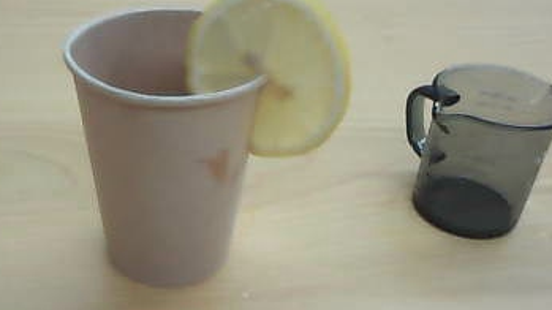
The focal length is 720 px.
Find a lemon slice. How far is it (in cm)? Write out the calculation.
Pixel: (271, 65)
Opposite edges: (210, 4), (336, 127)
Size in the image = √((336 - 210)² + (127 - 4)²) = 176 px
Real size ≈ 6.0 cm
Depth = focal length × real size / size in the image = 720 × 6.0 / 176 = 24.5 cm
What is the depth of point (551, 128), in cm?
29.4
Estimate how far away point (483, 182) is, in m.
0.315
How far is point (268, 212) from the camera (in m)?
0.338
